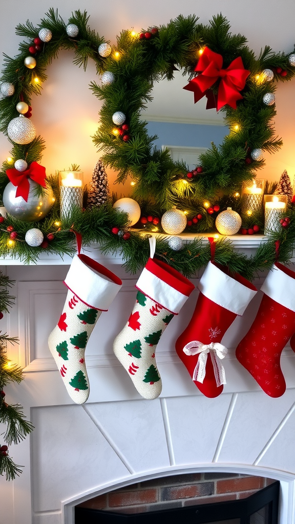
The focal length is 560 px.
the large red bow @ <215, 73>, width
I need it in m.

0.19 meters

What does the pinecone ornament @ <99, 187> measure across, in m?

0.06 meters

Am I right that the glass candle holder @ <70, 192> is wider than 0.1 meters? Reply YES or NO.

NO

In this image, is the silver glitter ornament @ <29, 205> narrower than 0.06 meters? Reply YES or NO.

NO

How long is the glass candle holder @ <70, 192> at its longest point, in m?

0.14 meters

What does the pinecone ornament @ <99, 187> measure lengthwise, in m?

0.15 meters

